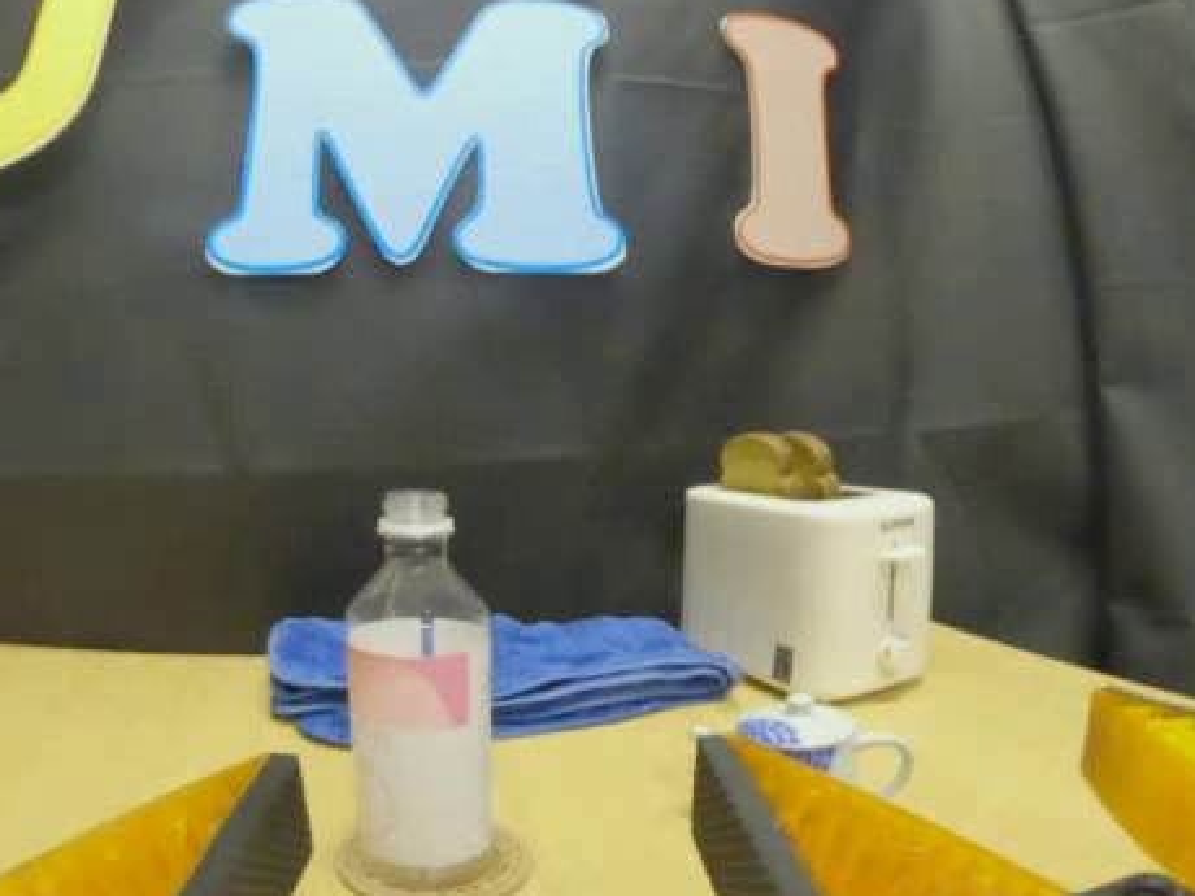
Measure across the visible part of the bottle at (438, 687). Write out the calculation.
True size ≈ 6.0 cm
Endpoints: (347, 689), (490, 687)
Apparent size = √((490 − 347)² + (689 − 687)²) = 143 px
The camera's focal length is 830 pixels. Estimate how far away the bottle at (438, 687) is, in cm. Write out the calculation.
Distance from the camera = focal length × true size / apparent size = 830 × 6.0 / 143 = 34.8 cm
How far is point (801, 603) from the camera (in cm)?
55.0
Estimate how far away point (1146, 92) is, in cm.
65.2
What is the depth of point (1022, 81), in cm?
82.8
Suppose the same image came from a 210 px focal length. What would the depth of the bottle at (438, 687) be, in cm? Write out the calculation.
Distance from the camera = focal length × true size / apparent size = 210 × 6.0 / 143 = 8.8 cm
